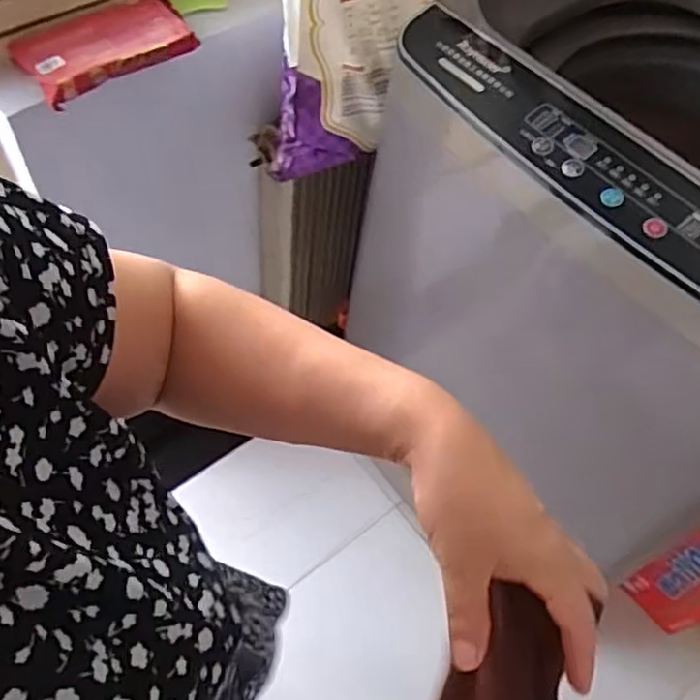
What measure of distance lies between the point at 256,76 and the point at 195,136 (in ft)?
0.539

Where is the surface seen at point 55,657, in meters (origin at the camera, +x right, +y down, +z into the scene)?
(-0.101, 0.105, 0.230)

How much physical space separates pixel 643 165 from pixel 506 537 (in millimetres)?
480

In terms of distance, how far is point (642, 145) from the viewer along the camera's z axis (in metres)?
0.683

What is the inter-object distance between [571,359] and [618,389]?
0.098 m

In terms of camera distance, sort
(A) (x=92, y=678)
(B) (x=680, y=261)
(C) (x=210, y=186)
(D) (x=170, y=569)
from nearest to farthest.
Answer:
(A) (x=92, y=678) → (D) (x=170, y=569) → (B) (x=680, y=261) → (C) (x=210, y=186)

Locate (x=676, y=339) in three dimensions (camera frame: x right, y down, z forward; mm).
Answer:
(554, -19, 1182)

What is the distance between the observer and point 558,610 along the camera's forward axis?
1.138 feet

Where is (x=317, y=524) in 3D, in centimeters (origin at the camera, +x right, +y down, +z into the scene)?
(-7.1, 37.2, 146.1)

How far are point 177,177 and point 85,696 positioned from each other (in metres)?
0.983

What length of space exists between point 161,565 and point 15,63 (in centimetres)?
71.1

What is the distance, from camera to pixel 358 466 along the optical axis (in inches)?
58.92

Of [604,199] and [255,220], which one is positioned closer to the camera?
[604,199]

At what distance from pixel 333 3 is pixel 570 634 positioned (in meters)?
0.716

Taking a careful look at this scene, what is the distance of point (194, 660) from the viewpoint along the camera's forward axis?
0.292 meters

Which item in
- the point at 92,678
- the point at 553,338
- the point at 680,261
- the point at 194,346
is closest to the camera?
the point at 92,678

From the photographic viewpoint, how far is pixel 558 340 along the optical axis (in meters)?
1.316

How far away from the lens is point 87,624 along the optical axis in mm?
253

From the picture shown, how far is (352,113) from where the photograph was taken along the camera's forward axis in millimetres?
902

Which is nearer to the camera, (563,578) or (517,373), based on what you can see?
(563,578)

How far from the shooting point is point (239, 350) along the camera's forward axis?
379mm

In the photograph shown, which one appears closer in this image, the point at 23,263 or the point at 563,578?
the point at 23,263

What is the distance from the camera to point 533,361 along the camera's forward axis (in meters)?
1.359
